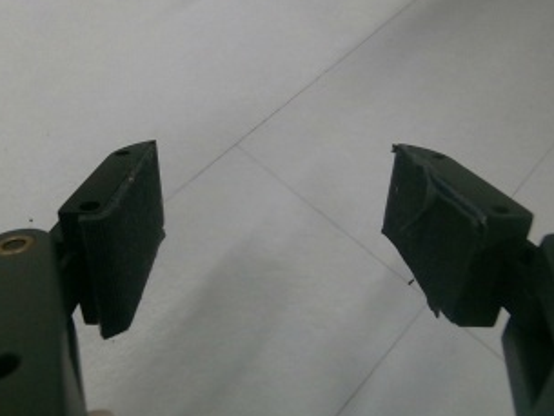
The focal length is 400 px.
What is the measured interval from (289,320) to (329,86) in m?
0.106

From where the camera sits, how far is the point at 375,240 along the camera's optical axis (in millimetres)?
143

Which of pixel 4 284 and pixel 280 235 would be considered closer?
pixel 4 284

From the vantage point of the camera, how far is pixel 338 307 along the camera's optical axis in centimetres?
13.1

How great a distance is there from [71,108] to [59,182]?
4.0cm

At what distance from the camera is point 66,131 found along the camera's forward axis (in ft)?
0.544

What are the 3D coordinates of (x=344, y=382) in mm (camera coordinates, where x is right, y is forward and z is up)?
(20, 120, -53)

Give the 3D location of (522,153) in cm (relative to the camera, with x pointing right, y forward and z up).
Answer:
(9.6, 16.1, 2.1)

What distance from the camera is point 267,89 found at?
0.584 feet

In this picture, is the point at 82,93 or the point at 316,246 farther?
the point at 82,93

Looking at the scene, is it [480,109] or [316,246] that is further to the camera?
[480,109]

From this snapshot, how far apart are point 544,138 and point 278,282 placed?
0.122 m

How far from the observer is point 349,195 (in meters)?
0.152

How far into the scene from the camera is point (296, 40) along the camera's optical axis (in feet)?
0.634

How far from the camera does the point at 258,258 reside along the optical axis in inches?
5.48

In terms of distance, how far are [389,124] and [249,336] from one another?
0.103 m

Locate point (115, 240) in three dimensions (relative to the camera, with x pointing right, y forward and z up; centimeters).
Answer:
(-3.2, 7.7, -0.7)

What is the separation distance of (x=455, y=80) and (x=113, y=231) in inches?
6.42

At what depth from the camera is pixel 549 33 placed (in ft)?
0.634

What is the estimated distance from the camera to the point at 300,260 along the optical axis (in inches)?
5.47

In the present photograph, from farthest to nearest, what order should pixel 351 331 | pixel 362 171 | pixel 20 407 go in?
pixel 362 171, pixel 351 331, pixel 20 407

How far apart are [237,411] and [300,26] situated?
17.4 cm

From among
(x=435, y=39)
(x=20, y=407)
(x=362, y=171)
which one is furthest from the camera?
(x=435, y=39)
